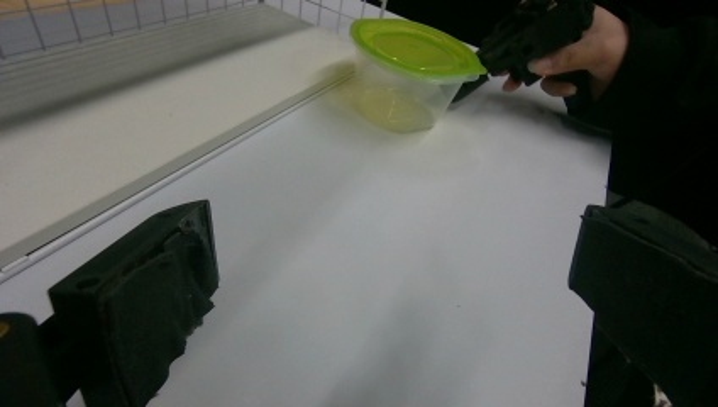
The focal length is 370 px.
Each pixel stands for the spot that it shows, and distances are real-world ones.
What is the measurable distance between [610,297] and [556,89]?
0.340 m

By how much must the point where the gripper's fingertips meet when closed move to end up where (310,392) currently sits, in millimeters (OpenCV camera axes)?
(-30, 71, 40)

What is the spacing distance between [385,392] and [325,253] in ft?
0.255

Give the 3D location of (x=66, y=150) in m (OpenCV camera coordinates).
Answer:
(-0.163, -0.030, 0.203)

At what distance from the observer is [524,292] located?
0.214 meters

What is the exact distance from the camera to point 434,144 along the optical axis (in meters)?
0.308

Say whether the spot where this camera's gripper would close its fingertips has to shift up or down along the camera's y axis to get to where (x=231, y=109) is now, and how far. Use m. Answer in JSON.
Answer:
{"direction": "up", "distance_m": 0.075}

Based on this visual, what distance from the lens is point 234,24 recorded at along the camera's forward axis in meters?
0.362

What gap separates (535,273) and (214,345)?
7.32 inches

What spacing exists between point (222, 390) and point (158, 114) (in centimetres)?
18.1

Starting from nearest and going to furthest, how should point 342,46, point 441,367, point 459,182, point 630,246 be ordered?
point 630,246
point 441,367
point 459,182
point 342,46

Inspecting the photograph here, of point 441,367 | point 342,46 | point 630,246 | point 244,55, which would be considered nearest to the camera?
point 630,246

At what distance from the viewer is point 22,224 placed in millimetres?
166

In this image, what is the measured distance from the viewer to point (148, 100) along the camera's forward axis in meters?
0.249

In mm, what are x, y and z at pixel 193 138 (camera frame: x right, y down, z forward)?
(-105, -42, 232)

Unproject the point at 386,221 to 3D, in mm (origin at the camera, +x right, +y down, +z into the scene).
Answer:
(18, 11, 233)

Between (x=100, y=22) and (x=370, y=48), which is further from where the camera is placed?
(x=100, y=22)

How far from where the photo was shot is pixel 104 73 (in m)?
0.259

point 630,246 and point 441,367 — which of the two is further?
point 441,367

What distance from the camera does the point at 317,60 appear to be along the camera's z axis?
0.345m

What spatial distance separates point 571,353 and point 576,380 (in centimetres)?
1.5

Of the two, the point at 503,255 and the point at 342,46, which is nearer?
the point at 503,255

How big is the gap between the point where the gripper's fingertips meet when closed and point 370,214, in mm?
121

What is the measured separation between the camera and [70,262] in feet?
0.565

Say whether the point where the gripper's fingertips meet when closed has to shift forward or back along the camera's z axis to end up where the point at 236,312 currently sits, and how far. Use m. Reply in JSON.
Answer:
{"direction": "forward", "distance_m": 0.058}

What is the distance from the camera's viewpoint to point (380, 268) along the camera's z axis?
20.6 cm

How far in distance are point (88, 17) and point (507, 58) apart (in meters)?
0.388
